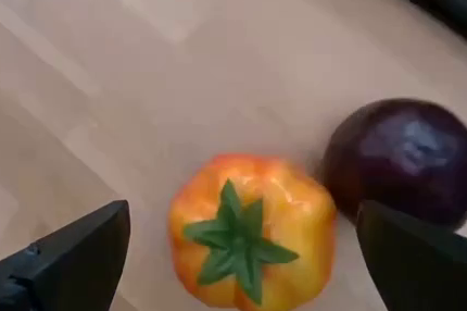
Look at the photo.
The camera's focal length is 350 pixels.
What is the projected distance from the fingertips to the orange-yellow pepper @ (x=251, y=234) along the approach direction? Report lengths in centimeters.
2.9 centimeters along the approach axis.
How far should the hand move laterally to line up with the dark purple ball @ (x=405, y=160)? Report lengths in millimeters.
72 millimeters right.
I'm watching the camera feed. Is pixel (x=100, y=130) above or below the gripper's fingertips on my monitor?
In the picture, pixel (x=100, y=130) is above the gripper's fingertips.
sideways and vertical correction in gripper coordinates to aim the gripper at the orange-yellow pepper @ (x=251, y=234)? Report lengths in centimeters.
Move the gripper 0.7 centimeters right and 2.2 centimeters down.
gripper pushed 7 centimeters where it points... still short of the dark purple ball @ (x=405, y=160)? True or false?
false
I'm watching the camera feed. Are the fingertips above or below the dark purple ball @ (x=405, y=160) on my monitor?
In the photo, the fingertips are below the dark purple ball @ (x=405, y=160).
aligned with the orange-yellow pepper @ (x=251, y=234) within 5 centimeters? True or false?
true
